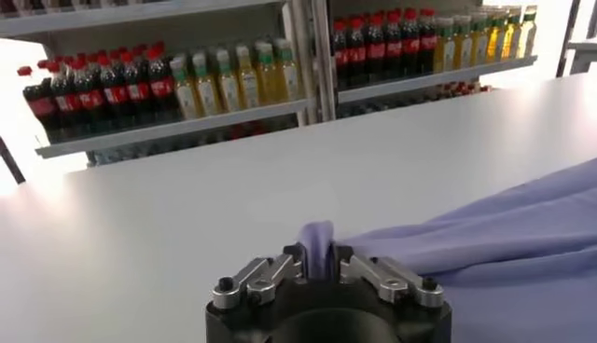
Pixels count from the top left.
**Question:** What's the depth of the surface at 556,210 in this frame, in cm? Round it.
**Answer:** 28 cm.

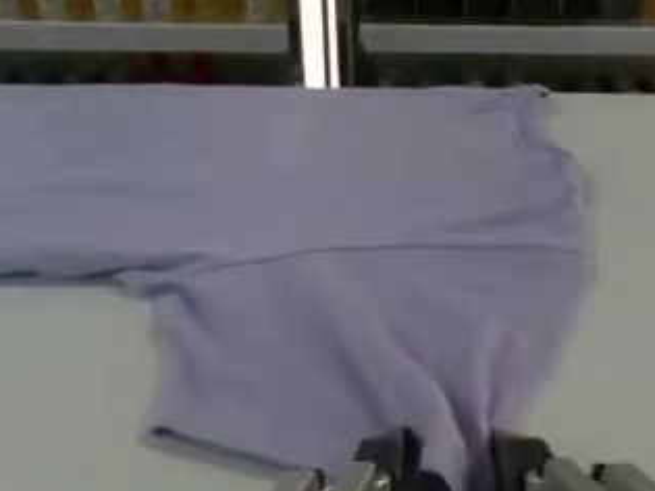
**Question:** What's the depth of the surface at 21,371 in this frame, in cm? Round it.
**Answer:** 28 cm.

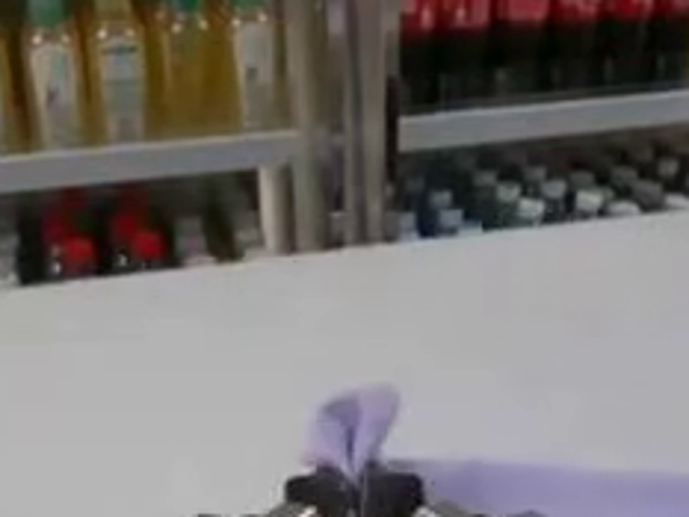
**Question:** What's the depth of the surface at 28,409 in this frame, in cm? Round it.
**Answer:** 41 cm.

